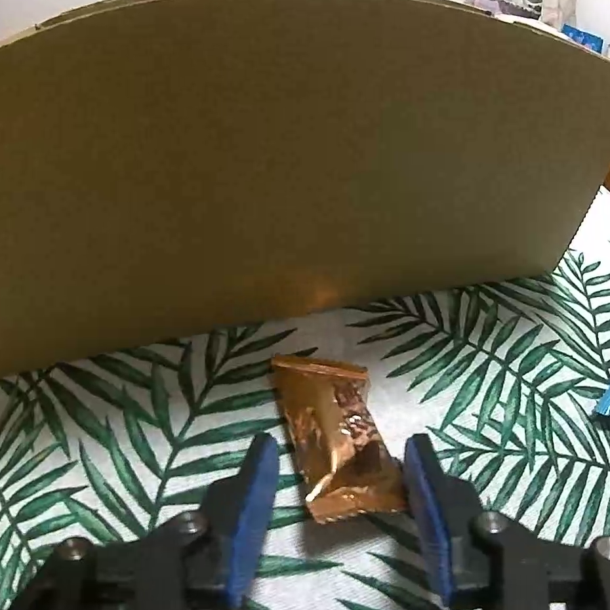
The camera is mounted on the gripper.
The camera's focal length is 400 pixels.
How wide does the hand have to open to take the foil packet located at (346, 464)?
27 millimeters
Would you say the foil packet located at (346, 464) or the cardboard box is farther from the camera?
the foil packet
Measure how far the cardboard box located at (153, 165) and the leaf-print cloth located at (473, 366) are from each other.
137 millimeters
